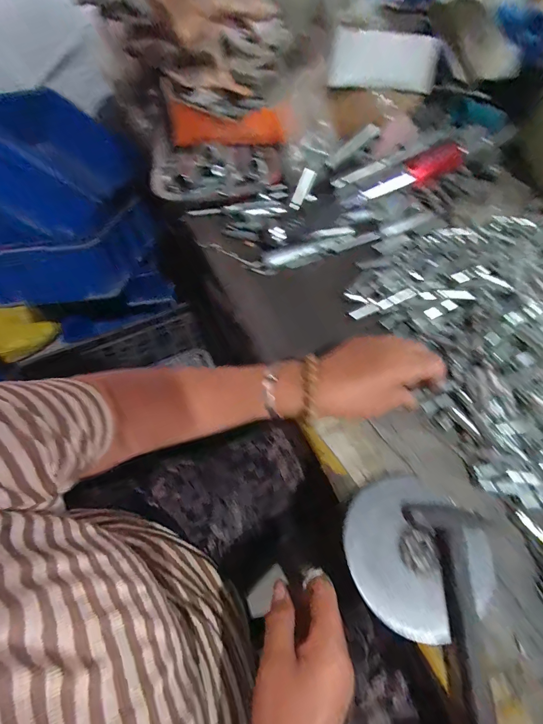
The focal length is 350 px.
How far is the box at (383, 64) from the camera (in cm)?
50.5
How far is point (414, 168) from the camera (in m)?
0.479
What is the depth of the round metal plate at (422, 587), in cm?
30.9
